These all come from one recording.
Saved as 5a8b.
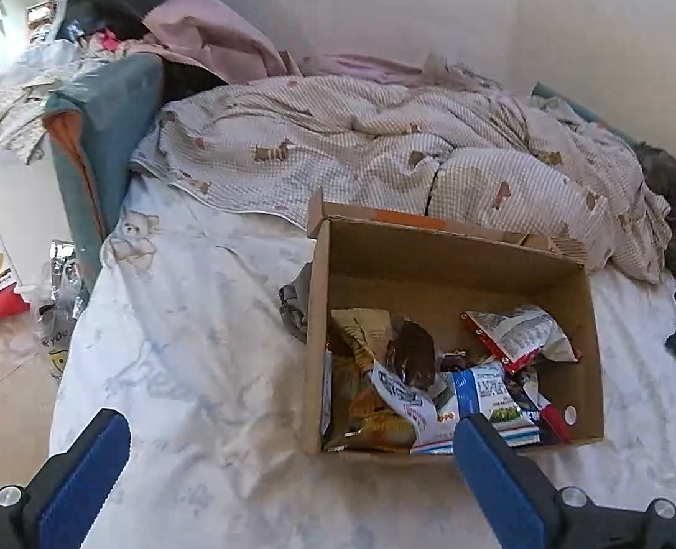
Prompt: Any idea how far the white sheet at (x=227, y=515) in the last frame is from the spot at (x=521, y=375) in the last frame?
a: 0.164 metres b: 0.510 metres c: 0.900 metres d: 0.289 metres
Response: d

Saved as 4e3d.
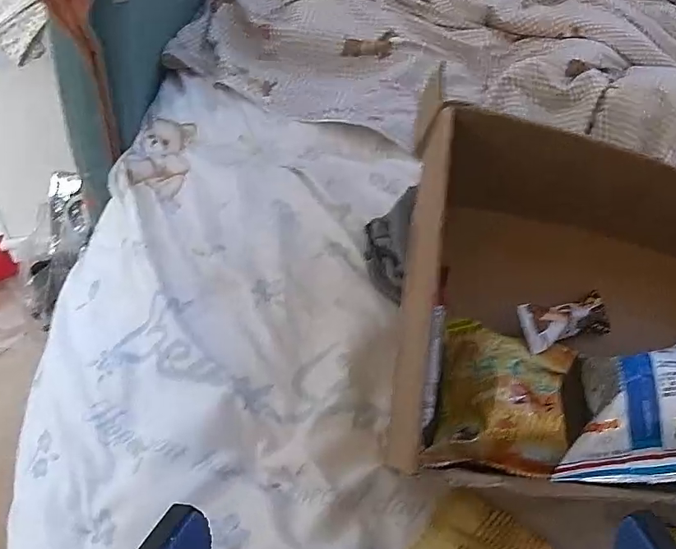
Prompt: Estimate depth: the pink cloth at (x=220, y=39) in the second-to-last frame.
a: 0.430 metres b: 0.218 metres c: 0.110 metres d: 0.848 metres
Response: d

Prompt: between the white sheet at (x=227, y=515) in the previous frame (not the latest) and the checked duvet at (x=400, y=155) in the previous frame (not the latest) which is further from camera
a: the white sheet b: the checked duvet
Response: b

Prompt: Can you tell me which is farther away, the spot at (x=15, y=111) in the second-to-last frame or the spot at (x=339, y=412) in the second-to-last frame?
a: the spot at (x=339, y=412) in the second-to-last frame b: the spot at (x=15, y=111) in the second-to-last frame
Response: b

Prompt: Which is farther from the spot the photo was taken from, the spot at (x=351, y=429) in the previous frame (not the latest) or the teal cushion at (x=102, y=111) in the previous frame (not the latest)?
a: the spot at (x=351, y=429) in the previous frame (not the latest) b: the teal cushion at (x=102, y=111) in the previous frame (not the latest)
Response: b

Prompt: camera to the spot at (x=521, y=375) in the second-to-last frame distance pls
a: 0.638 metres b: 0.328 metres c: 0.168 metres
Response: b

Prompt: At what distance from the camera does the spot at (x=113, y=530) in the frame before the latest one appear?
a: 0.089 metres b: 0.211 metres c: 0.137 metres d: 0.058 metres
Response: b

